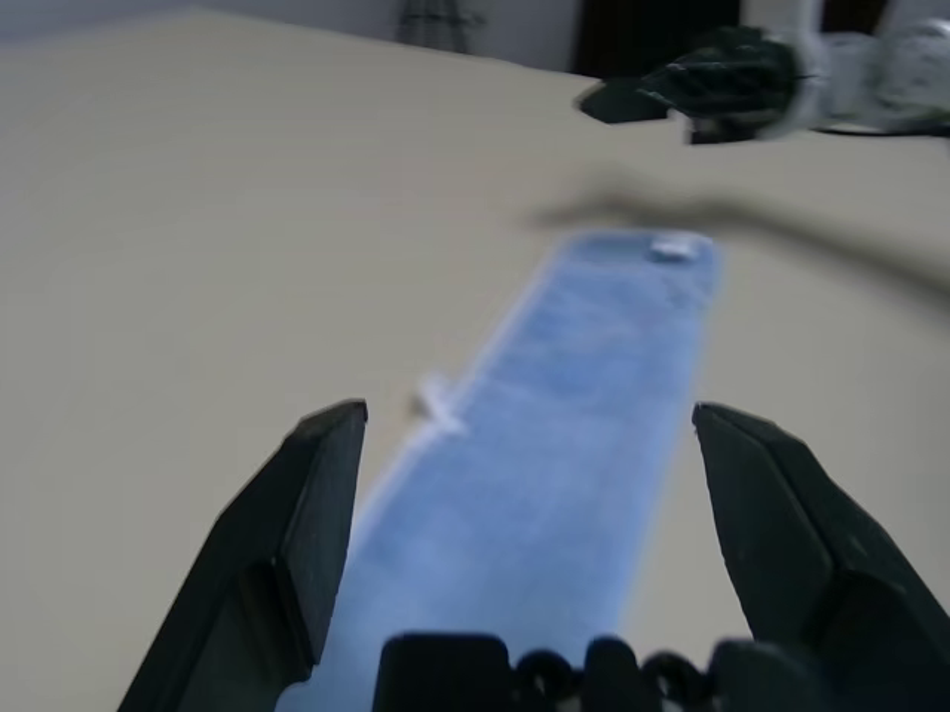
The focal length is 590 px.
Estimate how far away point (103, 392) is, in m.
0.301
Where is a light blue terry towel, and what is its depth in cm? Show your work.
Position in the image: (506, 525)
Endpoints: (415, 442), (643, 539)
Size in pixels = √((643 - 415)² + (539 - 442)²) = 248 px
True size ≈ 11.1 cm
Depth = focal length · true size / size in pixels = 590 · 11.1 / 248 = 26.4 cm
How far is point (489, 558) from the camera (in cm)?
23.5
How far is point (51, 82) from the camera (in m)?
0.608
